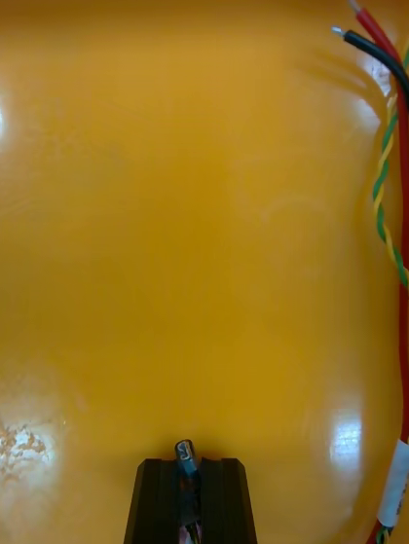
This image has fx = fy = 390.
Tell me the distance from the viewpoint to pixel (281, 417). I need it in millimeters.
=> ~102 mm.
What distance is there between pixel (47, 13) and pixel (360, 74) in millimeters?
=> ~67 mm.
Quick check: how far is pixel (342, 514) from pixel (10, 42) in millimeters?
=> ~147 mm.
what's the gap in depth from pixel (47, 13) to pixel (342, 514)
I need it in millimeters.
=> ~32 mm.
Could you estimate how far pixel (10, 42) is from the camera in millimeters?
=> ~80 mm.
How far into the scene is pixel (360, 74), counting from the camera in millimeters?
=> ~84 mm.
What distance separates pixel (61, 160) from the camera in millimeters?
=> ~85 mm.
